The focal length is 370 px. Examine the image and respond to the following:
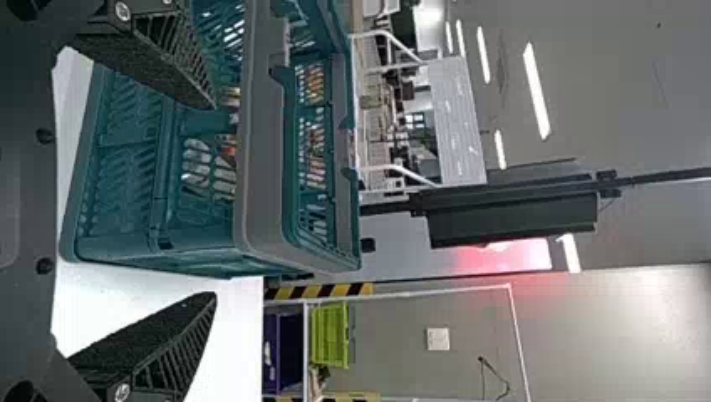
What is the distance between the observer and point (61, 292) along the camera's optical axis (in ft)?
1.185

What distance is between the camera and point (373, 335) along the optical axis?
2.221 metres

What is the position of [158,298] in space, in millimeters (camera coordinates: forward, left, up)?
(487, 273, -134)

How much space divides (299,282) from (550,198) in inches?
64.28

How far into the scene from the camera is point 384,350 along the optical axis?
2181 mm

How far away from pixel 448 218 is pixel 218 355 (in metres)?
1.198

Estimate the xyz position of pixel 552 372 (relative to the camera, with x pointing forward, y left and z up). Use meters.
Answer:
(1.985, -1.053, -0.954)

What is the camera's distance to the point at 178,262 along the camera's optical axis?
46.0 cm

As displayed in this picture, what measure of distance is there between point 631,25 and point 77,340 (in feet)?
11.916

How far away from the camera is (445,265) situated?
2284 millimetres

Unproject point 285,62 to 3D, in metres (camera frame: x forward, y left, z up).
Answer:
(0.369, 0.076, 0.139)

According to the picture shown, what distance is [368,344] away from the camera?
7.262 feet

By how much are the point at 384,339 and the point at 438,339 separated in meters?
0.319

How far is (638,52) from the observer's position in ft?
8.657

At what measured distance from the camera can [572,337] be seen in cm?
201.0

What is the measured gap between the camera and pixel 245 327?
0.695m

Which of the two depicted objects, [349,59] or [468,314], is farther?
[468,314]

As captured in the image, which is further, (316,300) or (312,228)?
(316,300)

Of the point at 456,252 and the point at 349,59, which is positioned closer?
the point at 349,59

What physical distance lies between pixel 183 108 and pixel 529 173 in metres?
1.566

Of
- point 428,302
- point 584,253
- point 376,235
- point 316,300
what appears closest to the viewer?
point 316,300

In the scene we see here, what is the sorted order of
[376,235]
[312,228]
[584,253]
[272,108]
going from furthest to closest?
[584,253], [376,235], [312,228], [272,108]

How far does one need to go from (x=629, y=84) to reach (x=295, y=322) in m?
2.958
